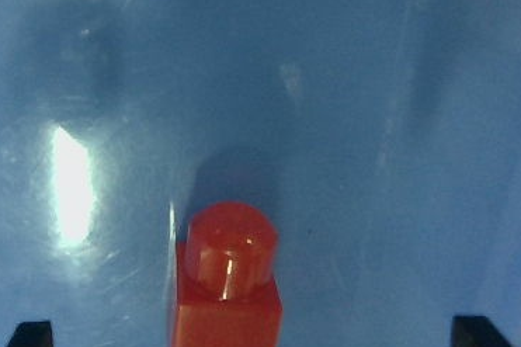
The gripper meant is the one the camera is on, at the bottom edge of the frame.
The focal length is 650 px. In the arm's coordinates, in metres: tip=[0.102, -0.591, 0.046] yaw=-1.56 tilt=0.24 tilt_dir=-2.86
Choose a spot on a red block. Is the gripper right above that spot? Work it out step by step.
Red block: at (226, 328)
Where the gripper would land: (234, 267)
Gap right in the image ≈ -0.002 m
Gap up in the image ≈ -0.018 m
Image right, in the arm's axes = (cos(yaw), sin(yaw)) = (cos(-1.56), sin(-1.56)) = (0.011, -1.000)
Image up, in the arm's axes = (-sin(yaw), cos(yaw)) = (1.000, 0.011)
Move = gap right × image right + gap up × image up = -0.002 × (0.011, -1.000) + (-0.018) × (1.000, 0.011) = (-0.018, 0.002) m
Target = tip + move = (0.102, -0.591) + (-0.018, 0.002) = (0.084, -0.589) m
Length of the move = √((-0.018)² + 0.002²) = 0.018 m
Lined up (within 0.02 m)? 0.018 < 0.02, so yes
